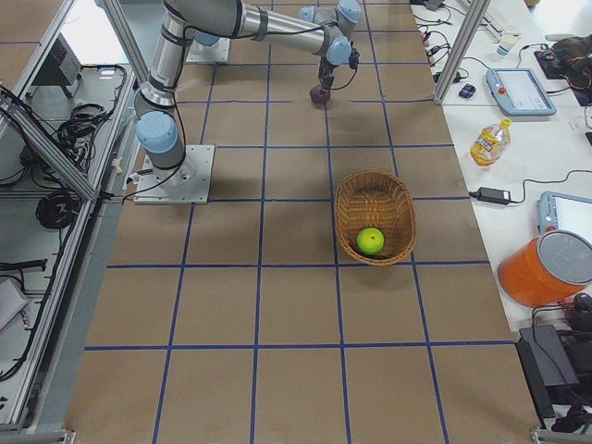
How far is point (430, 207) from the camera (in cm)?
115.8
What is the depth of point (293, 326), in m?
0.97
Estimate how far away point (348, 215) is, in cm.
112.0
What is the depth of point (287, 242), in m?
1.10
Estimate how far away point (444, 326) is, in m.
0.96
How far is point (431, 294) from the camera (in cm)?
101.1
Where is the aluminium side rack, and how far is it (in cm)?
(66, 119), 226.1 cm
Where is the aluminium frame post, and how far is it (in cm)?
(474, 18), 110.2 cm
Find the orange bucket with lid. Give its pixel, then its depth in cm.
(551, 267), 91.5 cm
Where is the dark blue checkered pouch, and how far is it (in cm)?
(467, 91), 152.7 cm
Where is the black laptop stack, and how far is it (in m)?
(555, 363), 0.904 m
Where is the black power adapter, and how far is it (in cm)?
(483, 193), 126.0 cm
